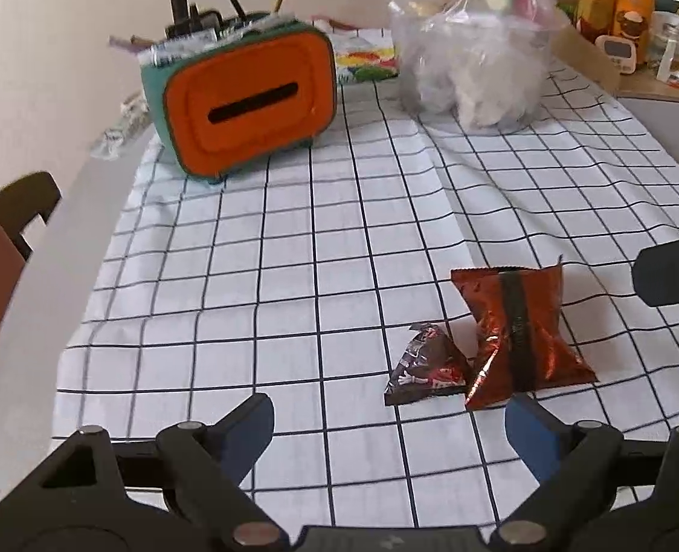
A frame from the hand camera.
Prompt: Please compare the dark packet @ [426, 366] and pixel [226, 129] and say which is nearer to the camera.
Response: the dark packet @ [426, 366]

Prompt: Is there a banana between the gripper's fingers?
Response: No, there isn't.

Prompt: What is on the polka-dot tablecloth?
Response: The tablecloth has a grid of dark lines rather than polka dots, and it holds shiny packets, an orange and teal container and a clear plastic tub.

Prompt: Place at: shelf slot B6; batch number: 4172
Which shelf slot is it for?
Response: It is for shelf slot B6.

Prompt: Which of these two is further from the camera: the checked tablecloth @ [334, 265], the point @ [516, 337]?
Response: the checked tablecloth

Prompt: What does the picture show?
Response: A gripper faces a table with a white cloth, two shiny packets near the front, and a container and a plastic-covered tub further back.

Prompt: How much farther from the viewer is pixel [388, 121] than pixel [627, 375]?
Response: 0.261 metres

